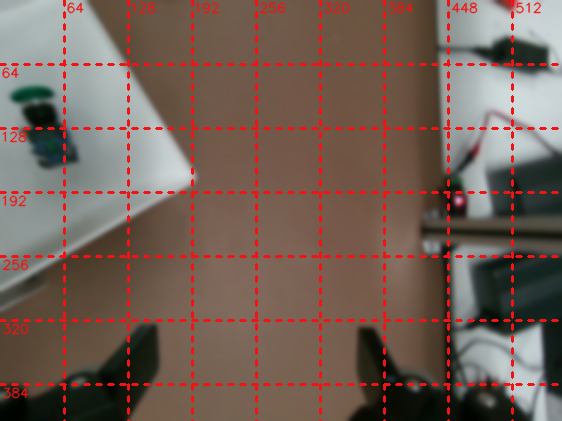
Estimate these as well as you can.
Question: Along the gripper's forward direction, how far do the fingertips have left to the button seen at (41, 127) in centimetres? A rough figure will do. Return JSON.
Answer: {"answer_cm": 19}

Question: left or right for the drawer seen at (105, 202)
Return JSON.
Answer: {"answer": "left"}

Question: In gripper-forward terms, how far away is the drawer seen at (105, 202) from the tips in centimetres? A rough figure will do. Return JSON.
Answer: {"answer_cm": 23}

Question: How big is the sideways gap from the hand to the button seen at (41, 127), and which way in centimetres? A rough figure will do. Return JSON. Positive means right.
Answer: {"right_cm": -23}

